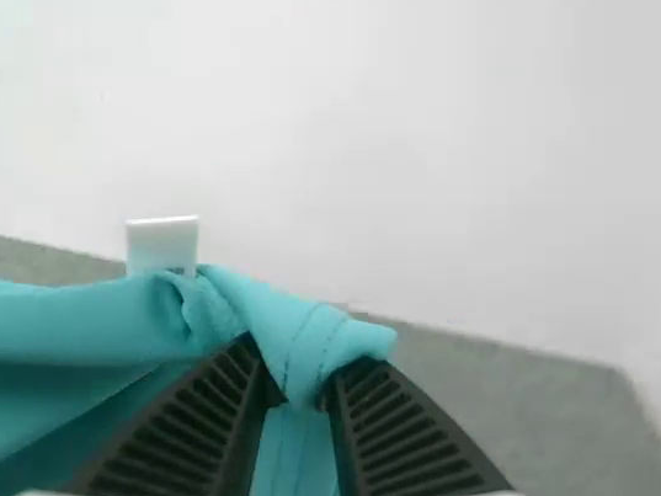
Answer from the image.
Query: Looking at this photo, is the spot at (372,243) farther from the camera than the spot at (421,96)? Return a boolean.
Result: True
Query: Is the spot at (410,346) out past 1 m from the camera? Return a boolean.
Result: False
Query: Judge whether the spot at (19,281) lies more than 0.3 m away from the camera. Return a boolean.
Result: True
